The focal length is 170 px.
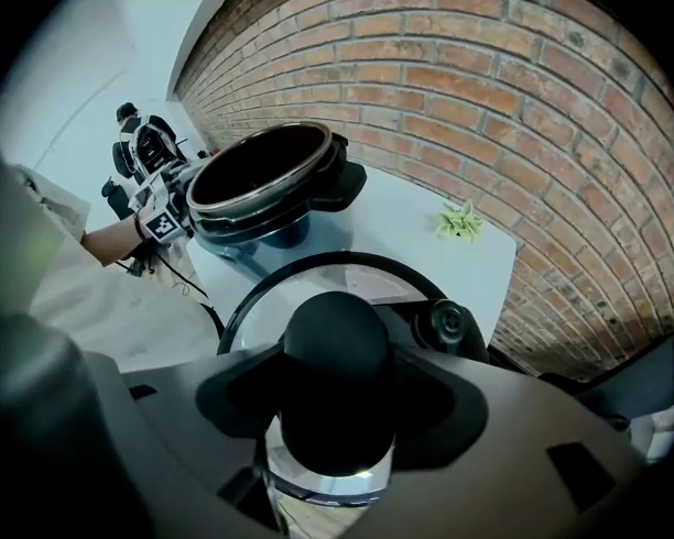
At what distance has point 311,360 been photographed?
91 mm

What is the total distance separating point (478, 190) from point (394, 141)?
247mm

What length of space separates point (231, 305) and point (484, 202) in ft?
2.152

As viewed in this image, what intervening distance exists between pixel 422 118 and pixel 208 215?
450mm

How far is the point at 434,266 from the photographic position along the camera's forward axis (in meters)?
0.303

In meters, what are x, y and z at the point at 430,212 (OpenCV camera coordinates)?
(0.228, -0.138, 0.365)

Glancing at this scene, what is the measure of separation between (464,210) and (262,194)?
0.338m

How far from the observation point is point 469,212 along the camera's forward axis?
0.854 feet

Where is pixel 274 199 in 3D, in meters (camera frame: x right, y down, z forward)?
(-0.060, -0.067, 0.148)

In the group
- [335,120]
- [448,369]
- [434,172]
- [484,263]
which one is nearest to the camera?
[448,369]

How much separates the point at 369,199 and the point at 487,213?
12.45 inches

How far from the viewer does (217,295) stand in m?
0.362

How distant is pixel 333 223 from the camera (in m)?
0.386

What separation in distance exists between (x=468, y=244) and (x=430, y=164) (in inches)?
8.77

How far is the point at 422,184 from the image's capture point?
40.8cm

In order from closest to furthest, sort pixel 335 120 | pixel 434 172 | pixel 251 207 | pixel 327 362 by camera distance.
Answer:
pixel 327 362, pixel 251 207, pixel 434 172, pixel 335 120

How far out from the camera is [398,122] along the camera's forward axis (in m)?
0.312

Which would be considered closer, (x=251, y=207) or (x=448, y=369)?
(x=448, y=369)

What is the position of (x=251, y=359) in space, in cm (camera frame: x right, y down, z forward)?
(-4.5, 4.7, 7.7)

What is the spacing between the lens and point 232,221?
0.153m

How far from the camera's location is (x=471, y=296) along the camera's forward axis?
0.882ft

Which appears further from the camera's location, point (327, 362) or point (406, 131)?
point (406, 131)

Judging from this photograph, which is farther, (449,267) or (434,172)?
(434,172)
